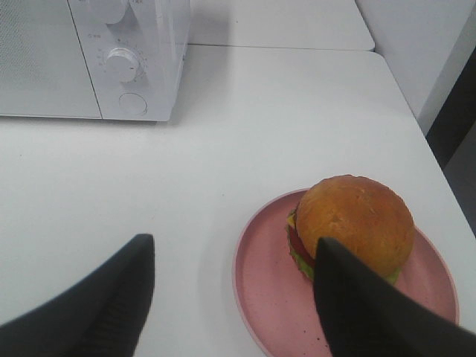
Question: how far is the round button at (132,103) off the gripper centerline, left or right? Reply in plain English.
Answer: The lateral move that lines the hand up with the round button at (132,103) is 5.1 inches to the left.

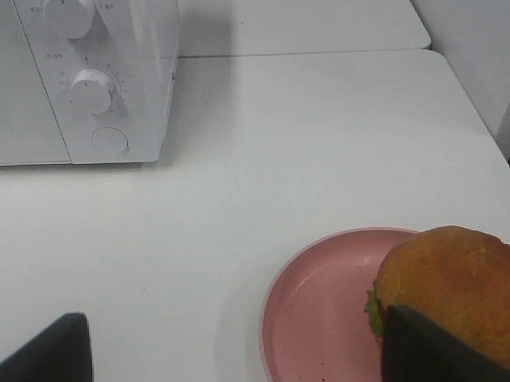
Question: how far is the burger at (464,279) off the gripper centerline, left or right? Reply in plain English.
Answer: The lateral move that lines the hand up with the burger at (464,279) is 5.4 inches to the right.

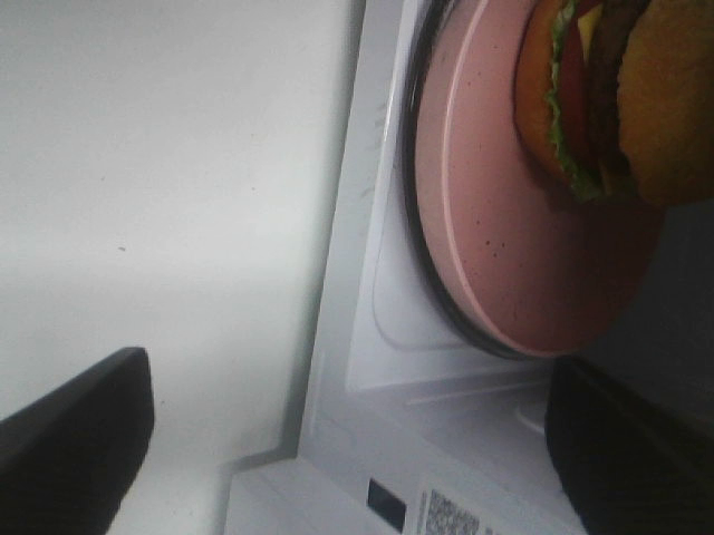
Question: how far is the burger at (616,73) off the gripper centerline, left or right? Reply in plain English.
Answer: The lateral move that lines the hand up with the burger at (616,73) is 4.7 inches to the right.

